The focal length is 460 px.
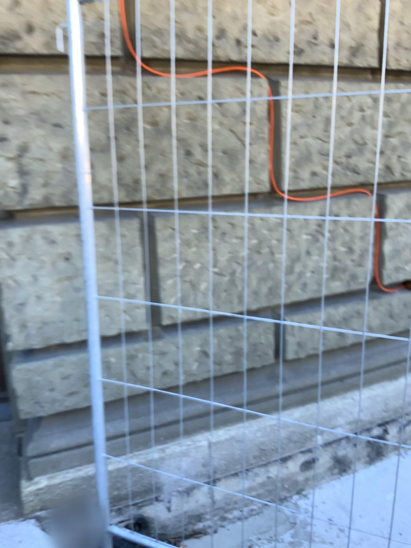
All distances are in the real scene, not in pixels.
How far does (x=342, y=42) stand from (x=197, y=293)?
4.13ft

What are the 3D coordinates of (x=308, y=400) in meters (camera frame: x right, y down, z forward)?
(0.50, 0.63, 2.27)

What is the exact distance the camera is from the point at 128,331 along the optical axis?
1822mm

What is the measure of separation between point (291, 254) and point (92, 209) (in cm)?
91

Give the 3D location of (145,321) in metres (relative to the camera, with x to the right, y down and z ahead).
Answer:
(-0.24, 0.19, 1.83)

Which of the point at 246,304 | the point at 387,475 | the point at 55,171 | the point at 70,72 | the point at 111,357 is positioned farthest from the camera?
the point at 387,475

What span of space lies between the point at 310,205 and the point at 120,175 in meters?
0.86

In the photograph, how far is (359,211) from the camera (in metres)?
2.18

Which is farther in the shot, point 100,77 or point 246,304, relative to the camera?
point 246,304

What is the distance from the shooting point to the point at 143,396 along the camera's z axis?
1.98m

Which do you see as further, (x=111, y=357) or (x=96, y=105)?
(x=111, y=357)

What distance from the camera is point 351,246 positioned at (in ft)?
7.25

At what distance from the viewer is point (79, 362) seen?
1.79 meters

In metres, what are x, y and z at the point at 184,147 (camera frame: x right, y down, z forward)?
(-0.09, -0.48, 1.78)

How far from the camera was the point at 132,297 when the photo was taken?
5.88 ft

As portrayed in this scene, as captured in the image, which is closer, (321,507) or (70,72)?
(70,72)

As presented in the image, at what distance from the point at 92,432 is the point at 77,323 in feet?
1.40

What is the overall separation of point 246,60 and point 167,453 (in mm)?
1630

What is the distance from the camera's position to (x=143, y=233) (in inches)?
64.8

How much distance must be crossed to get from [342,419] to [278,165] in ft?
4.29

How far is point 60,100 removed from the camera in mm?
1601

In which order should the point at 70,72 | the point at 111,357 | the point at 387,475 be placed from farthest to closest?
1. the point at 387,475
2. the point at 111,357
3. the point at 70,72

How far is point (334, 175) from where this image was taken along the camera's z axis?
214cm
